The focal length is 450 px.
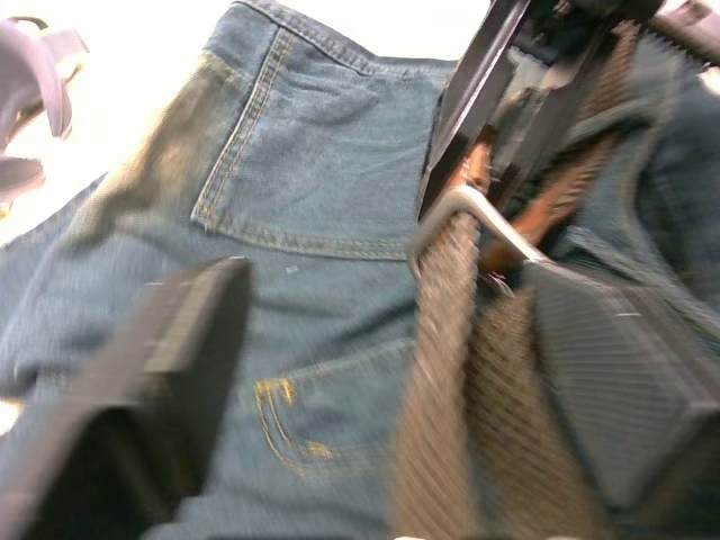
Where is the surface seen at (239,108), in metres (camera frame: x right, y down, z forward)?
(-0.068, -0.089, 0.247)

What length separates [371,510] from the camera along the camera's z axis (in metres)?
0.160

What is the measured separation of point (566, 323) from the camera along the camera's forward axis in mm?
87

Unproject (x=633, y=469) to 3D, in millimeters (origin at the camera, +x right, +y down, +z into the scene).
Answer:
(42, 31, 67)

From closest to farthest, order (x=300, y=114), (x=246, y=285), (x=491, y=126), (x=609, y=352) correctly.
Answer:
(x=609, y=352)
(x=246, y=285)
(x=491, y=126)
(x=300, y=114)

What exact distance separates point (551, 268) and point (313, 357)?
0.114m

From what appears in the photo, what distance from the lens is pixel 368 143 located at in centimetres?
24.8

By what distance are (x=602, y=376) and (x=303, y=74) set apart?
0.249 m

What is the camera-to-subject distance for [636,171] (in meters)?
0.182

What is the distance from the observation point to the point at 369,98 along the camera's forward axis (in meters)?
0.263

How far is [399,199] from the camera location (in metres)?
0.225

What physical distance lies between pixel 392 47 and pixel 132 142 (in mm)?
172

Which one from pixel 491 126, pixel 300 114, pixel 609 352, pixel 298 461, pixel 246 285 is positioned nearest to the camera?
pixel 609 352

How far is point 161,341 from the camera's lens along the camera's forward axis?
0.066m

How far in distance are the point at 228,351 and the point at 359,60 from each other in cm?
24.7

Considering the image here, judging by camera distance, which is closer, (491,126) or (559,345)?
(559,345)

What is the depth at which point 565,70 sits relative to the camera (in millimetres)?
126

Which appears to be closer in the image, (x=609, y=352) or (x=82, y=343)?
(x=609, y=352)

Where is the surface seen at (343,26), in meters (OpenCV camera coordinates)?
(-0.012, -0.166, 0.302)

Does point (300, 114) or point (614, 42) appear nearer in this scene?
point (614, 42)

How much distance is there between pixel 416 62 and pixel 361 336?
0.179m

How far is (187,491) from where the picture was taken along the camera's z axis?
0.071 metres

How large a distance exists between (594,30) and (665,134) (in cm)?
9.7
